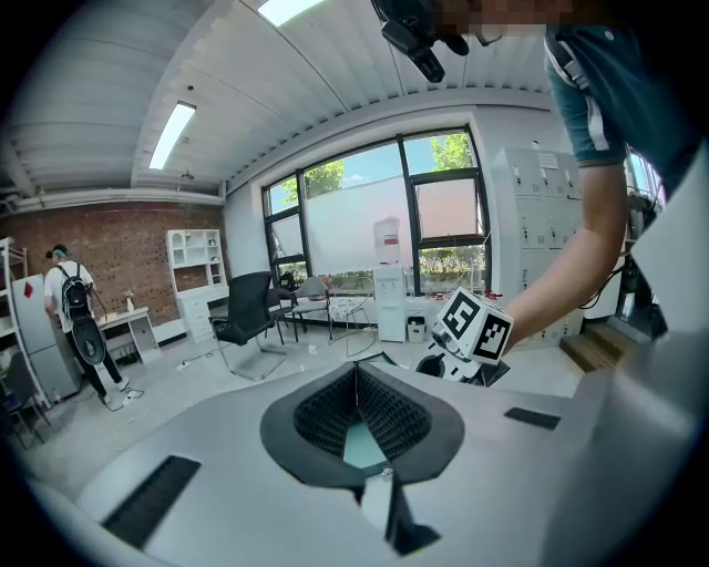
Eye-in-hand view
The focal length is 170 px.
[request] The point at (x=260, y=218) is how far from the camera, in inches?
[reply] The depth is 138.6in.
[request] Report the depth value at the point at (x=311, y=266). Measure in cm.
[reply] I'd estimate 347.5cm.
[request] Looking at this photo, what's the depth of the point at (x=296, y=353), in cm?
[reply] Estimated at 216.1cm.
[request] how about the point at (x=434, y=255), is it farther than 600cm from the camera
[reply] No.
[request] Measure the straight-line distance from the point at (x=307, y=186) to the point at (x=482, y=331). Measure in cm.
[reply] Close to 375.8cm.
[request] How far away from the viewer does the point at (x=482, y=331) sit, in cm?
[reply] Looks like 18.6cm.
